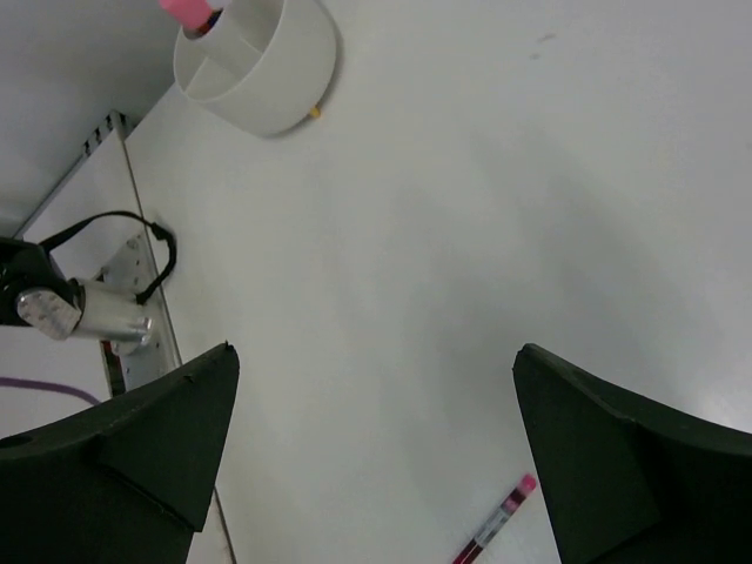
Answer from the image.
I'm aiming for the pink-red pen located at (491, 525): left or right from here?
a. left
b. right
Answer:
b
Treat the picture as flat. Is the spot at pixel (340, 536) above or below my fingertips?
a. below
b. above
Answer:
a
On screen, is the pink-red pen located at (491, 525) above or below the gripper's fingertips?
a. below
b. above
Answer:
a
